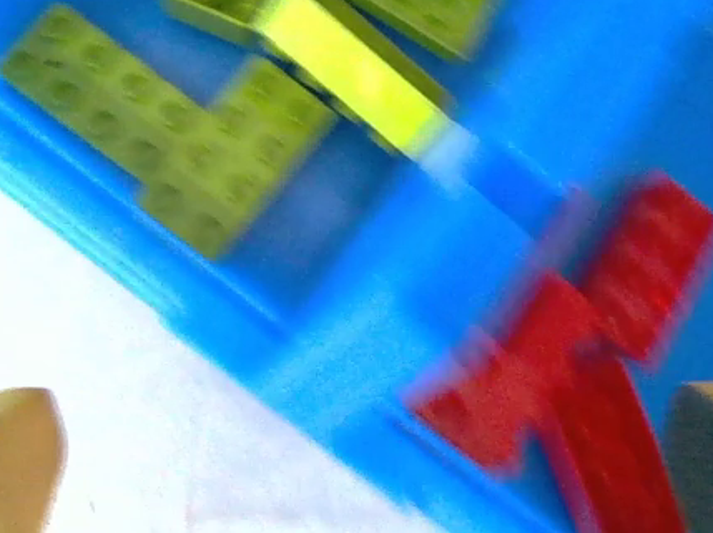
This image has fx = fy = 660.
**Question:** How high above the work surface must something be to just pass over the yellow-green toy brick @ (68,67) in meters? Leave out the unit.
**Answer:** 0.020

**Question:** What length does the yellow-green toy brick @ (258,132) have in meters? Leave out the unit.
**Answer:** 0.064

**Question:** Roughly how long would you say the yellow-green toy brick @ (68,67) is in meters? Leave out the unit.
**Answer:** 0.060

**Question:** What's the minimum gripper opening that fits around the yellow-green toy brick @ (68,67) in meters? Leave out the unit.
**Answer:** 0.031

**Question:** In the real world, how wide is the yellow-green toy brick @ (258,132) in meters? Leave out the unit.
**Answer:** 0.031

